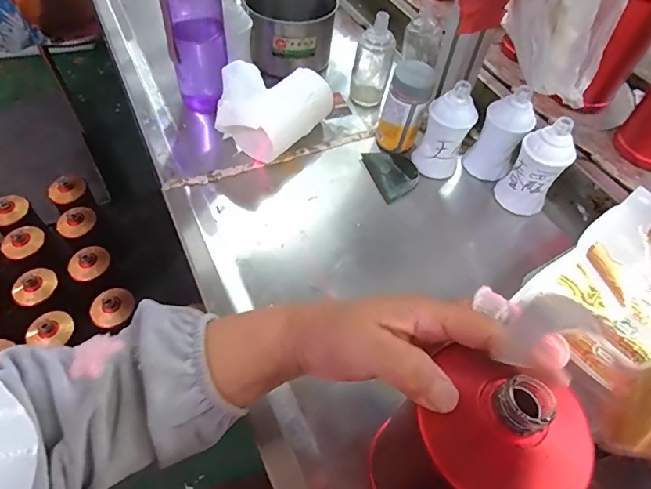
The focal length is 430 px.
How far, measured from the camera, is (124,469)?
285mm

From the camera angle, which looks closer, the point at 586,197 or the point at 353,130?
the point at 586,197

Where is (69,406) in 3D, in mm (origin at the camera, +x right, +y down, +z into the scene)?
(-154, 97, 258)

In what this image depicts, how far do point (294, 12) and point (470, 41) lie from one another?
294 mm

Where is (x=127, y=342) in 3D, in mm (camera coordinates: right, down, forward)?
(-131, 64, 285)

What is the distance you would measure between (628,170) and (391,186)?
300 mm

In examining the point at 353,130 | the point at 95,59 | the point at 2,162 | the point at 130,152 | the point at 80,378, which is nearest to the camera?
the point at 80,378

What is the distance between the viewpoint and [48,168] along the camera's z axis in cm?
131.8

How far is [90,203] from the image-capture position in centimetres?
108.6

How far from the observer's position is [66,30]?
3.734 feet

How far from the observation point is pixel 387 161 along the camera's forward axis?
567 millimetres

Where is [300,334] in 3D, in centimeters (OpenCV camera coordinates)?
(-1.6, 5.6, 27.3)

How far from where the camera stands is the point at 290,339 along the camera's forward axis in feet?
0.905

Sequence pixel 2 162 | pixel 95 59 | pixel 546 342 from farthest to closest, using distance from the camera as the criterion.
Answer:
pixel 95 59
pixel 2 162
pixel 546 342

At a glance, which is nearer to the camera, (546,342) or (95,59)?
(546,342)

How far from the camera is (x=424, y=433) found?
0.756 feet

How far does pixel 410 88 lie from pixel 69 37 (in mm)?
1096

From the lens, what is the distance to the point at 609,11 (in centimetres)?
37.2

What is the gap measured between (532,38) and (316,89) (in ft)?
0.830

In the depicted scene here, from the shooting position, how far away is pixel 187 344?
27.5cm

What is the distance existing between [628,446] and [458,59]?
0.503 meters

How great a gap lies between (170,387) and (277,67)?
1.755 ft

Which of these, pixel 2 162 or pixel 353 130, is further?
pixel 2 162
